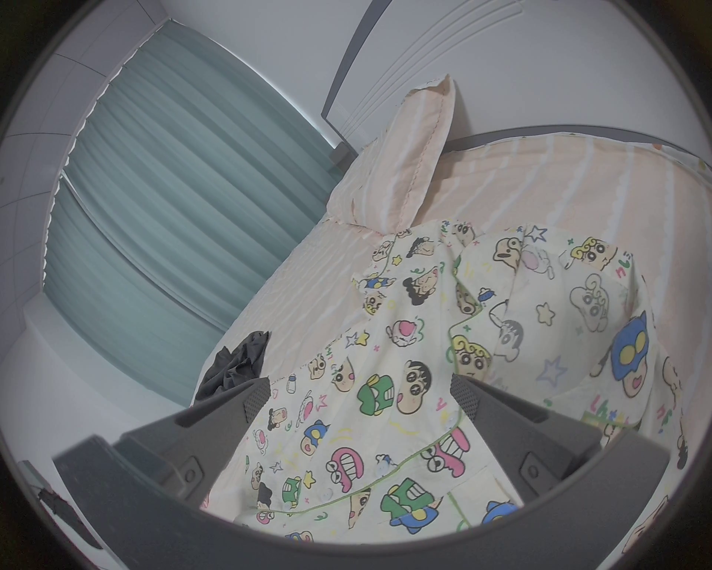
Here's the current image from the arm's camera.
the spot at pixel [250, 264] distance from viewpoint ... 1387 mm
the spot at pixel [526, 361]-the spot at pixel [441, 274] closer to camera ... the spot at pixel [526, 361]
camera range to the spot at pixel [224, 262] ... 1310 mm
